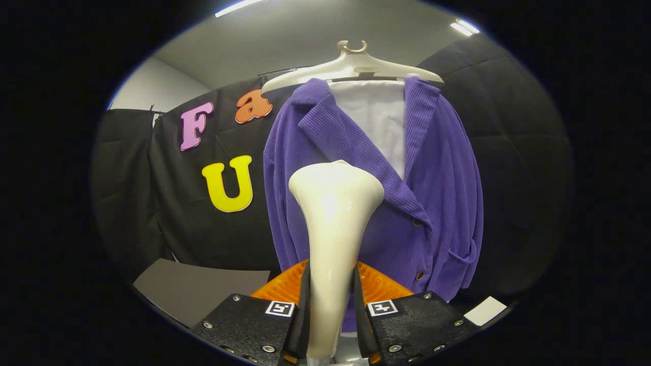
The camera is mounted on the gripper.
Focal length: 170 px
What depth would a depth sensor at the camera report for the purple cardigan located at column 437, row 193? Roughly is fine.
9 inches

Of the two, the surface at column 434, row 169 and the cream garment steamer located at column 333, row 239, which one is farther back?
The surface at column 434, row 169

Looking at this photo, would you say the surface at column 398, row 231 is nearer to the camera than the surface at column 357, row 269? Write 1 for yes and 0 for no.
0

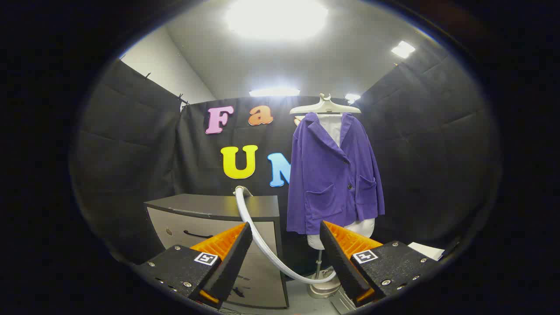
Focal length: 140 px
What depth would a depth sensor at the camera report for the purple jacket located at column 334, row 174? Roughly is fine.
23 inches

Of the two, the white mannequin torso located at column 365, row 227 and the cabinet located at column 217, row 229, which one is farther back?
The white mannequin torso

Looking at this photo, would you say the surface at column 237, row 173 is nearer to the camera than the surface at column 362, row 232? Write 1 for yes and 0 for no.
0

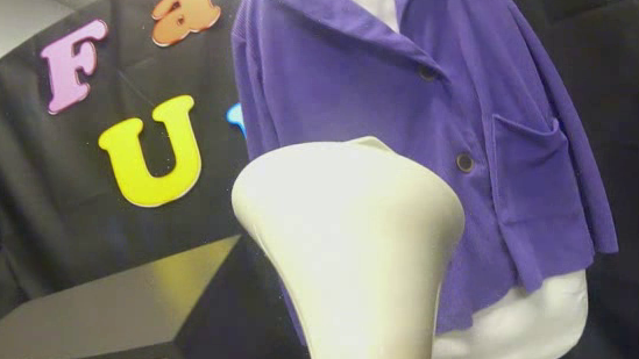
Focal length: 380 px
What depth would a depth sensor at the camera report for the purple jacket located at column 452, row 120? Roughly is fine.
17 inches

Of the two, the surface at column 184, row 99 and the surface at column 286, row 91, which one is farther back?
The surface at column 184, row 99

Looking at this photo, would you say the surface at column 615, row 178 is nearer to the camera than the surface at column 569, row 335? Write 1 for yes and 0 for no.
0

